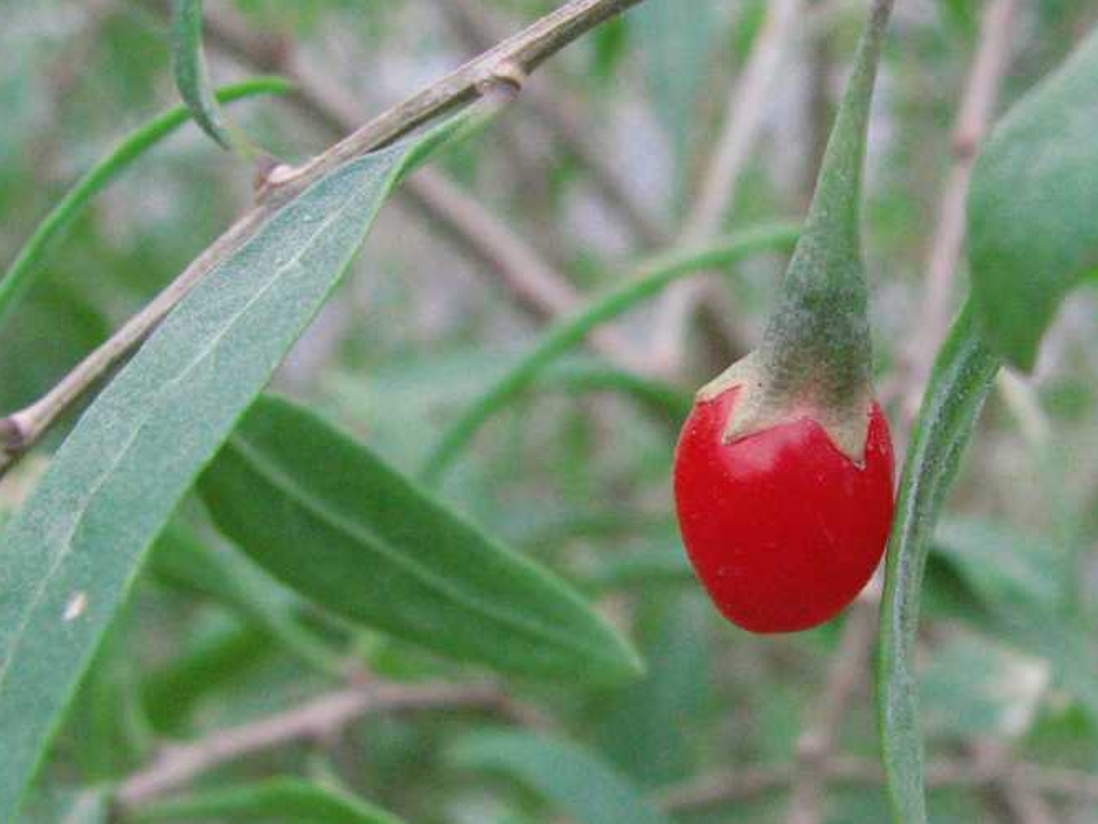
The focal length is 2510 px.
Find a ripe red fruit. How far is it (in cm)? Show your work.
Pixel: (778, 512)
Endpoints: (700, 392), (844, 605)
Apparent size = sqrt((844 - 700)**2 + (605 - 392)**2) = 257 px
Actual size ~ 1.1 cm
Distance = focal length * actual size / apparent size = 2510 * 1.1 / 257 = 10.7 cm
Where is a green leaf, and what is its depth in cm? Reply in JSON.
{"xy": [89, 558], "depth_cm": 9.4}
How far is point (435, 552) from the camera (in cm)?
13.2
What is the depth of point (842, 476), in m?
0.107
